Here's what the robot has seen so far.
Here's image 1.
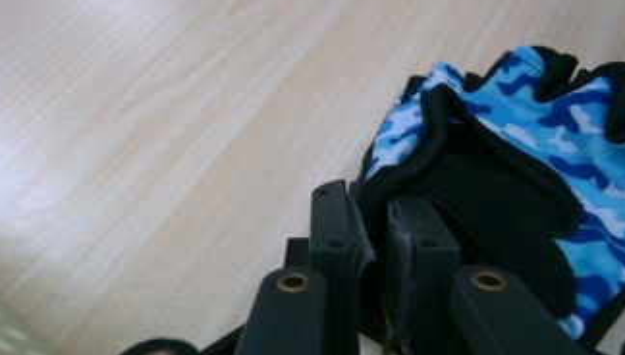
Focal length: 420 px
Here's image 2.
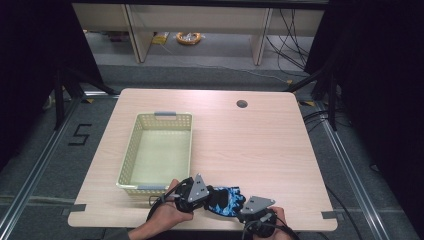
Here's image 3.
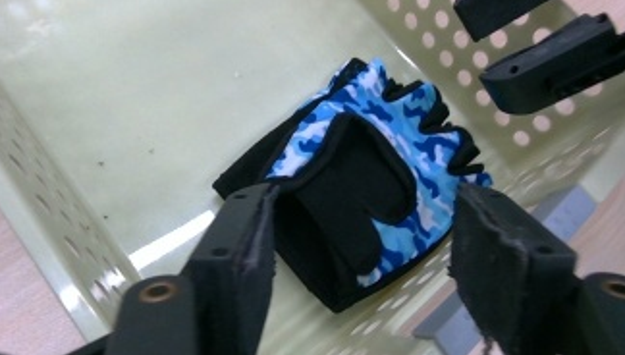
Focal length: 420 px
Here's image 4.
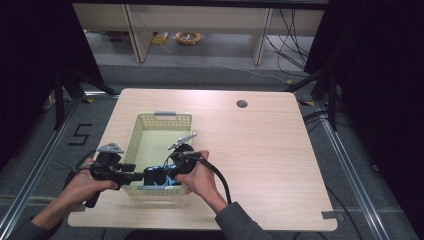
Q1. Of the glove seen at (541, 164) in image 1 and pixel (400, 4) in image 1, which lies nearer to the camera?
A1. glove seen at (541, 164) in image 1

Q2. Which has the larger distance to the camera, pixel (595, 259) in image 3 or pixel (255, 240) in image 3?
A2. pixel (595, 259) in image 3

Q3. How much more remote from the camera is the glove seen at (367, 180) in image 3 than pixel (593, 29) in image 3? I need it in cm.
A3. 6

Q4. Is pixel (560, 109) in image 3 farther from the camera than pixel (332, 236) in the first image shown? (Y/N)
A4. Y

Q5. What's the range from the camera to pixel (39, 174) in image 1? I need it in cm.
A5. 21

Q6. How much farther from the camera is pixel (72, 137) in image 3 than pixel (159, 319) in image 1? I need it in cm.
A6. 4

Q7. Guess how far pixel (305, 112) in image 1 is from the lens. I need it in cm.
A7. 20

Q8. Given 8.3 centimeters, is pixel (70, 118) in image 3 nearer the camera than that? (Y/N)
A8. N

